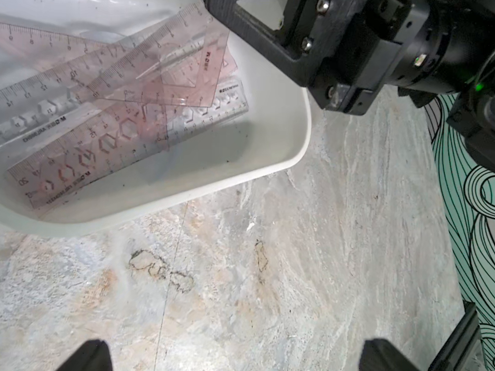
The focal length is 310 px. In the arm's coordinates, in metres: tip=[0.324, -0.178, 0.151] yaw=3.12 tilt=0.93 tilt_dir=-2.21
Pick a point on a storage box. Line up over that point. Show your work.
Storage box: pixel (296, 148)
Going straight down, the gripper lands at: (103, 304)
Error right in the picture ≈ 0.127 m
Error up in the picture ≈ 0.113 m
Picture right, in the arm's axes = (cos(yaw), sin(yaw)) = (cos(3.12), sin(3.12)) = (-1.000, 0.022)
Picture up, in the arm's axes = (-sin(yaw), cos(yaw)) = (-0.022, -1.000)
Move = error right × picture right + error up × picture up = 0.127 × (-1.000, 0.022) + 0.113 × (-0.022, -1.000) = (-0.129, -0.110) m
New position = tip + move = (0.324, -0.178) + (-0.129, -0.110) = (0.195, -0.288) m
Distance to move = √((-0.129)² + (-0.110)²) = 0.170 m
Lined up before the move (within 0.02 m)? 0.170 ≥ 0.02, so no
